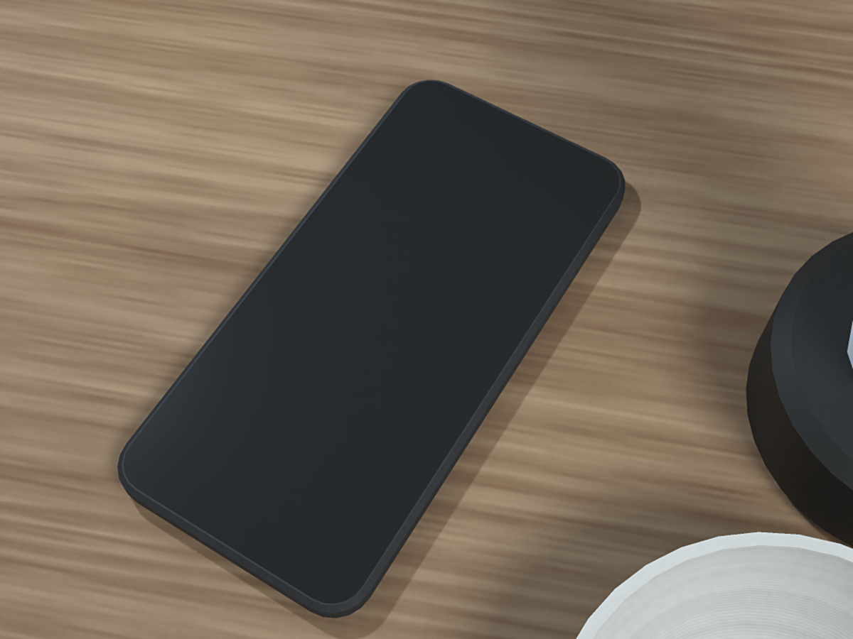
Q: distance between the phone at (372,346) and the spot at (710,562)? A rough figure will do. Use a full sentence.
Measured in 3D, the distance from the phone at (372,346) to the spot at (710,562) is 11 centimetres.
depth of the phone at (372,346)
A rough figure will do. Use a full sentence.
The phone at (372,346) lies at roughly 32 centimetres from the camera.
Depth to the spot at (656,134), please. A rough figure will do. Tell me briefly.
The camera depth at the spot at (656,134) is 36 centimetres.
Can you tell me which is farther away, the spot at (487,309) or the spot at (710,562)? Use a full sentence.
Seen from the camera, of the spot at (487,309) and the spot at (710,562) the further one is the spot at (487,309).
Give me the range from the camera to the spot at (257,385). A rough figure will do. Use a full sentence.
The camera sees the spot at (257,385) at a depth of 31 centimetres.
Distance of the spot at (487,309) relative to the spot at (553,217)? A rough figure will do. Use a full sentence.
The distance of the spot at (553,217) from the spot at (487,309) is about 4 centimetres.
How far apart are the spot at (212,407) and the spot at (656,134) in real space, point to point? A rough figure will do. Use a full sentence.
The real-world distance between the spot at (212,407) and the spot at (656,134) is approximately 16 centimetres.
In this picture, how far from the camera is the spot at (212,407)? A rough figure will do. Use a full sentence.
Relative to the camera, the spot at (212,407) sits at a depth of 31 centimetres.
